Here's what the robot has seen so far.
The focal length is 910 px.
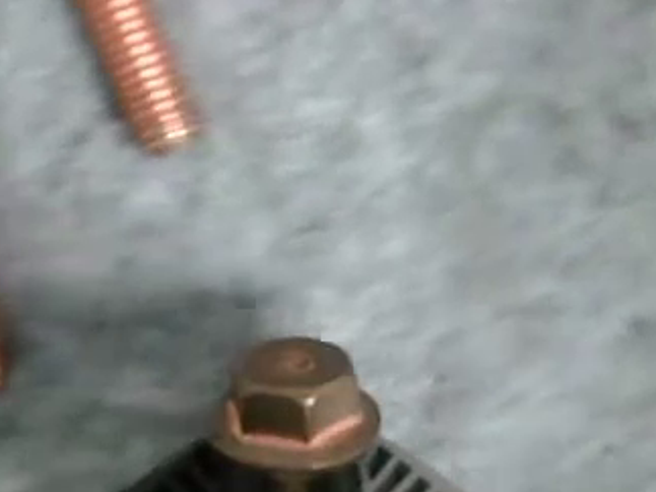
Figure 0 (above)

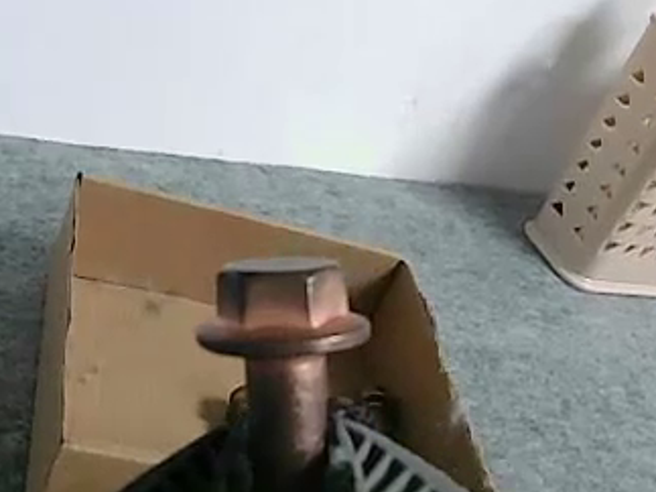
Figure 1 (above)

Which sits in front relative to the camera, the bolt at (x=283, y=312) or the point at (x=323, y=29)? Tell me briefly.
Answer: Looks like the bolt at (x=283, y=312).
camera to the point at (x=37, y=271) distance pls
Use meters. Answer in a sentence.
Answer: Its depth is about 0.398 m.
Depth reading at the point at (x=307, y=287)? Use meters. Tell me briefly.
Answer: 0.109 m or so.
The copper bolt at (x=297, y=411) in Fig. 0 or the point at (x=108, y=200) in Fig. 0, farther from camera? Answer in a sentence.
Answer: It's the point at (x=108, y=200) in Fig. 0.
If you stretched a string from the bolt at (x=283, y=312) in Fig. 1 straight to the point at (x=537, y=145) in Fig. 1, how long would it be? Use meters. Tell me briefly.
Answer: Around 0.579 m.
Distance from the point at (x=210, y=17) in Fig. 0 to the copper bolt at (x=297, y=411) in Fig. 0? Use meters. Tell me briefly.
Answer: approx 0.054 m
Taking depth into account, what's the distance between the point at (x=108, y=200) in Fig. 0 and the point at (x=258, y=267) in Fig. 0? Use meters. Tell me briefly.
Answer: About 0.023 m apart.
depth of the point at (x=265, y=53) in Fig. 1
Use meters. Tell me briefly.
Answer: 0.513 m.
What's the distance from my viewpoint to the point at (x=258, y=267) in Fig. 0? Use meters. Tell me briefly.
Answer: Estimated at 0.128 m.
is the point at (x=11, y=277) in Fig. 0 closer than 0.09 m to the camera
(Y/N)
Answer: N
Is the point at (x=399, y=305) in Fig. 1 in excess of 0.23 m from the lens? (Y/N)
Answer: Y
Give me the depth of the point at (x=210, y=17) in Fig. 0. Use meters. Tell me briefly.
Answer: About 0.124 m.
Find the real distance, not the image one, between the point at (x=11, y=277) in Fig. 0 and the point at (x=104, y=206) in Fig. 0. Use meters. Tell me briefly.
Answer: Around 0.017 m.
